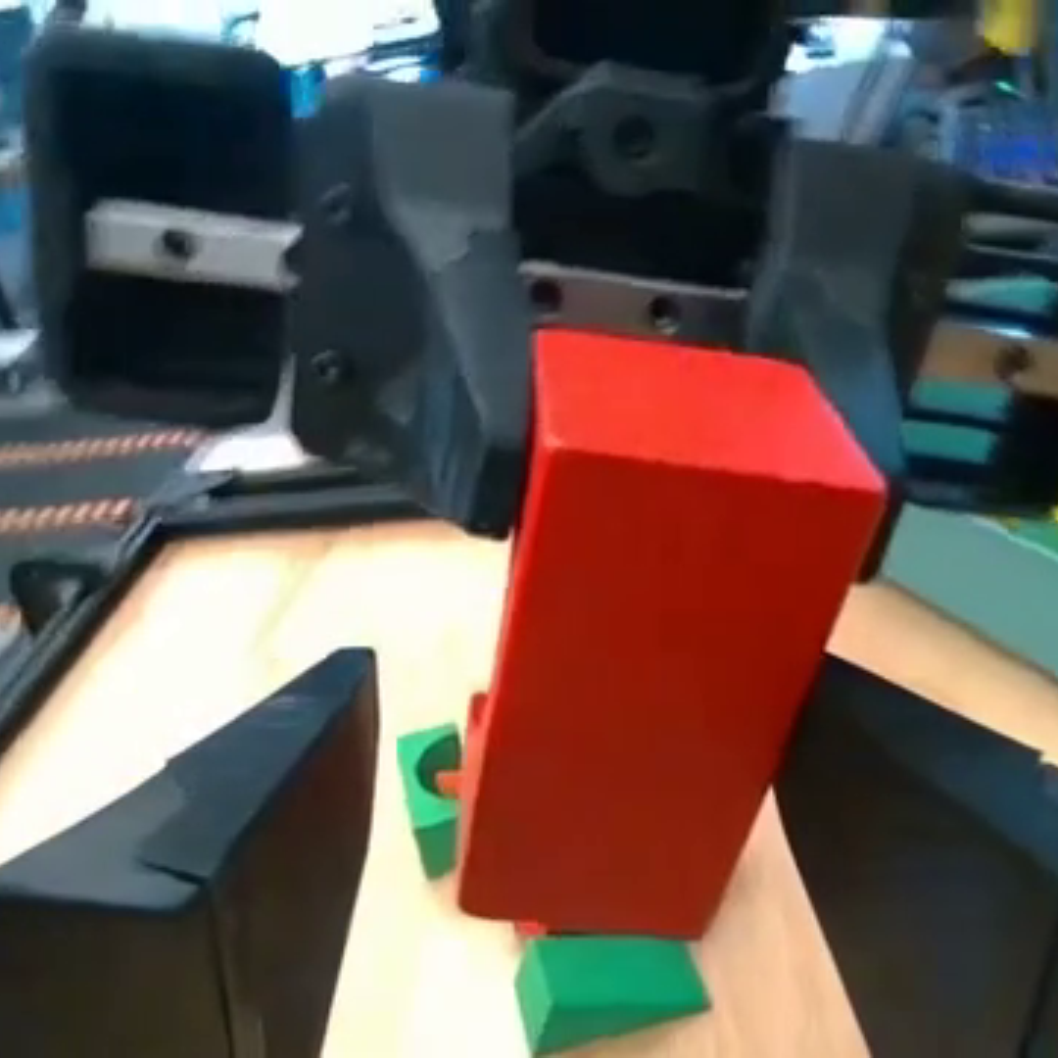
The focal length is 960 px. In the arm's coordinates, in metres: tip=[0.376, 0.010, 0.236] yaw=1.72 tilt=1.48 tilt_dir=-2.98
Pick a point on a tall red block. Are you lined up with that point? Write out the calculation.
Tall red block: at (706, 489)
Spot straight below the gripper: (563, 704)
Offset right in the picture ≈ 0.015 m
Offset up in the picture ≈ -0.015 m, ignoring height (the point only appears above the landing spot because of the viewpoint)
Picture right, in the arm's axes = (cos(yaw), sin(yaw)) = (cos(1.72), sin(1.72)) = (-0.149, 0.989)
Picture up, in the arm's axes = (-sin(yaw), cos(yaw)) = (-0.989, -0.149)
Move = offset right · picture right + offset up · picture up = 0.015 · (-0.149, 0.989) + (-0.015) · (-0.989, -0.149) = (0.013, 0.017) m
Goal = tip + move = (0.376, 0.010) + (0.013, 0.017) = (0.389, 0.027) m
Distance to move = √(0.013² + 0.017²) = 0.021 m
Lined up (within 0.02 m)? 0.021 ≥ 0.02, so no
